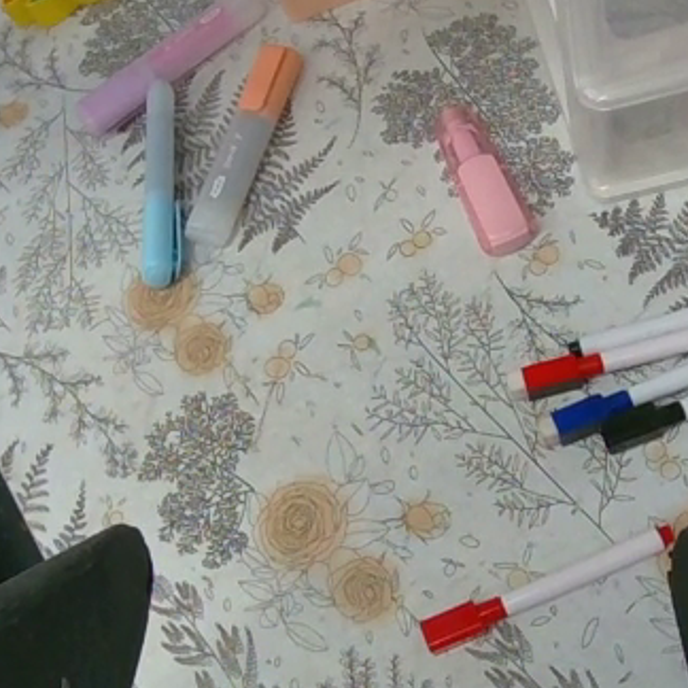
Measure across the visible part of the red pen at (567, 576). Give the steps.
Actual size ~ 10.6 cm
Endpoints: (425, 640), (671, 530)
Apparent size = sqrt((671 - 425)**2 + (640 - 530)**2) = 269 px
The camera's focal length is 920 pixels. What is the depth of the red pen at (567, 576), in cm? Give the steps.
Distance = focal length * actual size / apparent size = 920 * 10.6 / 269 = 36.3 cm
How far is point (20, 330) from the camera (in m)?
0.475
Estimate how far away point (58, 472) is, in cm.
44.0
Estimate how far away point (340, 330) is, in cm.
43.1
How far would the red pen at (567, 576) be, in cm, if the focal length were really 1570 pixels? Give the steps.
Distance = focal length * actual size / apparent size = 1570 * 10.6 / 269 = 61.9 cm
